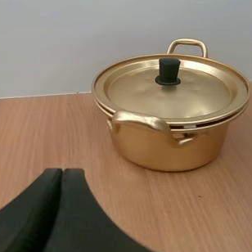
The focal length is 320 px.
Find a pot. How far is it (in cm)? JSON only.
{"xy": [170, 121], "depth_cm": 28.8}
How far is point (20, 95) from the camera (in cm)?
50.8
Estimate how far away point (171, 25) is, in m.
0.463
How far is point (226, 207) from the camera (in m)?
0.292
